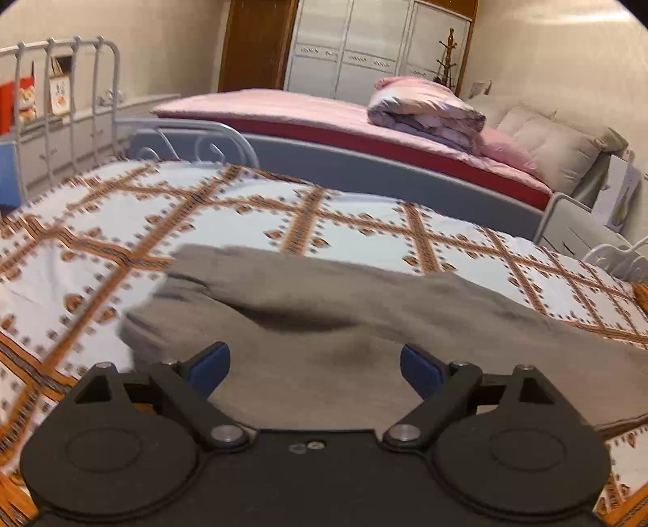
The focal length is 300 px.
Let me know the depth of the white wardrobe at [365, 45]. Roughly is fine.
=> It's about 288 cm away.
Give the depth of the orange-patterned bedspread at [251, 219] relative to the camera. Roughly is fine.
=> It's roughly 45 cm from the lens.
please estimate depth for the rolled quilt at [425, 110]
Roughly is fine.
=> That's 112 cm.
Work out which of pixel [270, 341] and pixel [172, 86] is closer to the camera.
=> Pixel [270, 341], by the look of it.
What's the distance to pixel [223, 326] from the camera position? Roughly is fine.
=> 24 cm, roughly.
How far off is pixel [384, 339] from whoever took this picture? Roughly is fine.
=> 28 cm, roughly.
Pick the farther one: pixel [435, 193] or pixel [200, 38].
=> Pixel [200, 38].
